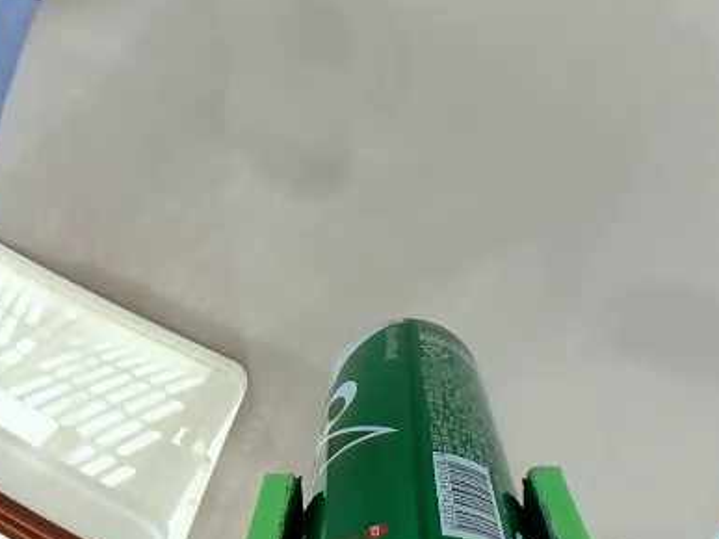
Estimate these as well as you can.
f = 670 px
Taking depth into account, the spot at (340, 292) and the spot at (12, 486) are 0.225 m apart.
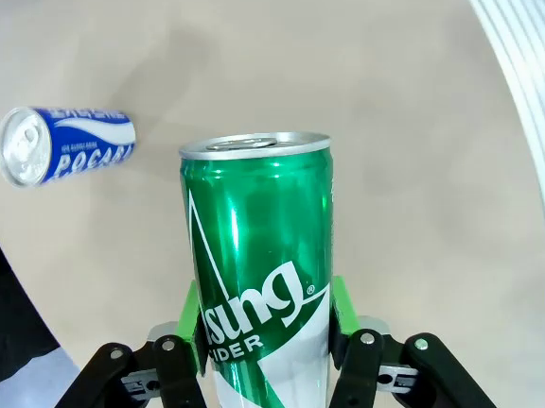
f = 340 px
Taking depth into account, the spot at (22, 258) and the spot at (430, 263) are 0.461 m apart.
